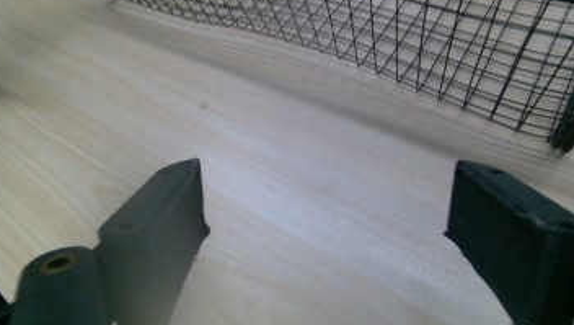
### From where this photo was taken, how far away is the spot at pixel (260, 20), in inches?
10.1 inches

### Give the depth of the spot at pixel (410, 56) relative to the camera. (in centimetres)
20.5 centimetres

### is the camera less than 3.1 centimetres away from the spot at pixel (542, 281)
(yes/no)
no

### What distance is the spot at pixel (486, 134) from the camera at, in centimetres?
17.2 centimetres

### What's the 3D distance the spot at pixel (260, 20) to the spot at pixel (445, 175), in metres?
0.170 metres

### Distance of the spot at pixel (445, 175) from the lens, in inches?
6.6 inches

